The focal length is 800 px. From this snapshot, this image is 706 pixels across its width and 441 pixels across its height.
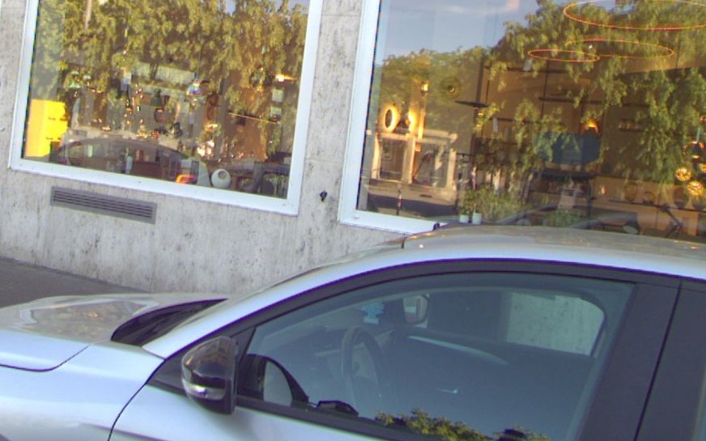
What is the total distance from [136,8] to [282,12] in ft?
17.7

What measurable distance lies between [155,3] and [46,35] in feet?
23.8

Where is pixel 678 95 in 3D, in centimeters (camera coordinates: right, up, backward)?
(575, 224, -1579)

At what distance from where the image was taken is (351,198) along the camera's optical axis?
6542 millimetres

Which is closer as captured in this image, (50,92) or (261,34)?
(50,92)

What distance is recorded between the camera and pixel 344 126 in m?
6.51

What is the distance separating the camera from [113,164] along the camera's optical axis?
884cm

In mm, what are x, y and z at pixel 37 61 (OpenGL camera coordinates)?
(-3235, 1566, -7734)

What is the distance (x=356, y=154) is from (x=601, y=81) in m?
10.4

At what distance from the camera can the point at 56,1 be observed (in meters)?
7.93

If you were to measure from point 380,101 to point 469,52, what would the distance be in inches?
203

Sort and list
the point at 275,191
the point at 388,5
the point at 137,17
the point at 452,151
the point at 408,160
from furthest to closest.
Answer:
the point at 408,160 → the point at 137,17 → the point at 452,151 → the point at 275,191 → the point at 388,5

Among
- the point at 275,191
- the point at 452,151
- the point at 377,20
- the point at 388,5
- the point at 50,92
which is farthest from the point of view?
the point at 452,151

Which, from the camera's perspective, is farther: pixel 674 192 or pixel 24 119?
pixel 674 192

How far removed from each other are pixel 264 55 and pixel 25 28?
5.40m

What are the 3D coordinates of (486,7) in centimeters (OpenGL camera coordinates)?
(182, 288, -1155)

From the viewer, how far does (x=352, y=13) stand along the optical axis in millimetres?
6443

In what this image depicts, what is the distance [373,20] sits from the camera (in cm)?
644

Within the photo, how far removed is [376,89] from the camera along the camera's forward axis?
6.65 meters

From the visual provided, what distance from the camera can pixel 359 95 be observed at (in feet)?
21.3

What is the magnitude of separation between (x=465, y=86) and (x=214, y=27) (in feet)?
24.8

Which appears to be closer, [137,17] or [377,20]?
[377,20]

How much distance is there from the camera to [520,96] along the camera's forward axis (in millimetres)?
19605
